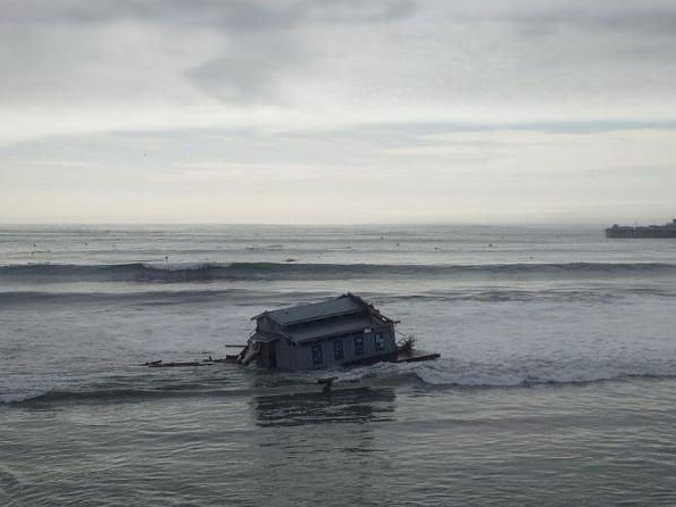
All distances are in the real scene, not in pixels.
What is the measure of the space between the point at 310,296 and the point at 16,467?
35.4 meters

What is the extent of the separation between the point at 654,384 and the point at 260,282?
41.0 meters

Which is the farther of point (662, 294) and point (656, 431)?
point (662, 294)

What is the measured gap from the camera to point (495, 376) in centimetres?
2191

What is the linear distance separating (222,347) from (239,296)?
18.4 metres

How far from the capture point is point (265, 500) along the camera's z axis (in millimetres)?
11846

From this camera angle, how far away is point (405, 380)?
72.9ft

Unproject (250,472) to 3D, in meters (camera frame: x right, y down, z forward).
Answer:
(-1.76, 4.42, 13.39)

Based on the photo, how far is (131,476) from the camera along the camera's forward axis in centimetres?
1322

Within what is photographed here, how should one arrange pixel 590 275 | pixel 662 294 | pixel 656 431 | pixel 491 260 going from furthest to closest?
pixel 491 260, pixel 590 275, pixel 662 294, pixel 656 431

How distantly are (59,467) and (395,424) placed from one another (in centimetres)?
788

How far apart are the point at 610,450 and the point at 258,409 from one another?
9.34m

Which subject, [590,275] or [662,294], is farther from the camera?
[590,275]

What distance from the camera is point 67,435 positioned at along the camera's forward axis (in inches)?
643

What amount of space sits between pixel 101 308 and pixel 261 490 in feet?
108

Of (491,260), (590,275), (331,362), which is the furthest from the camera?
(491,260)

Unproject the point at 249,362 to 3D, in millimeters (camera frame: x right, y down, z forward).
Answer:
(-3322, 4090, 24976)

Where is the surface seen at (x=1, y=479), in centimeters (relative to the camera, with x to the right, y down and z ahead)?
(-671, 451, 1329)

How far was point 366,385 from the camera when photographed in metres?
21.6

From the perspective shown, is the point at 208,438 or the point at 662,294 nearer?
the point at 208,438

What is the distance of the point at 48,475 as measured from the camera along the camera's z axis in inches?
529

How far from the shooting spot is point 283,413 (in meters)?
18.4

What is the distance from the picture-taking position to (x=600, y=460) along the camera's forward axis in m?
13.5
